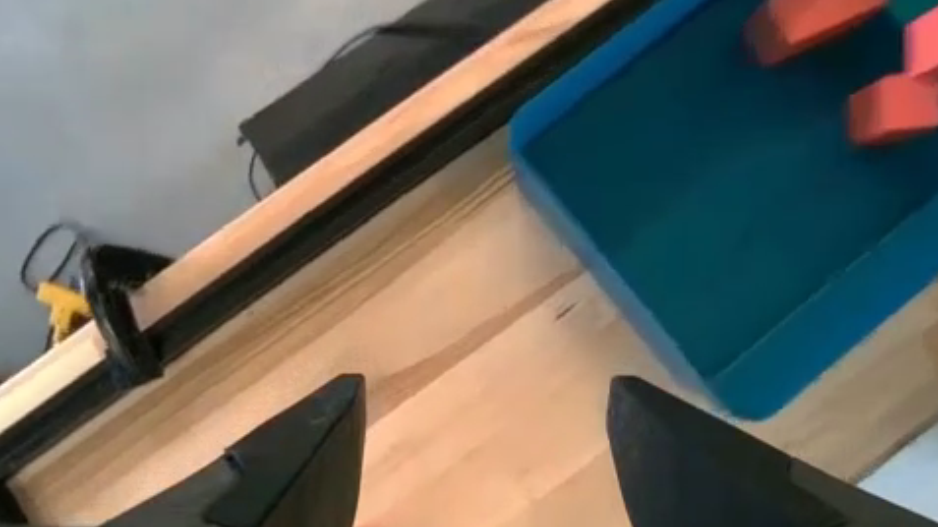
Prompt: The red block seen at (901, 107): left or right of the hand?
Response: My answer: right.

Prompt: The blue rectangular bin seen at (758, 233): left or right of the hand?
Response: My answer: right.

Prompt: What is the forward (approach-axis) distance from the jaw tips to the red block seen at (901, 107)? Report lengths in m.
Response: 0.255 metres or so.

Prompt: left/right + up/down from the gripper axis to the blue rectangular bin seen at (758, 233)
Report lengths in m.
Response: The gripper should go 0.169 metres right and 0.034 metres down.

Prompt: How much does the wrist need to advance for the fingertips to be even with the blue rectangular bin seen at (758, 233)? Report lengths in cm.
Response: Approx. 25.6 centimetres.

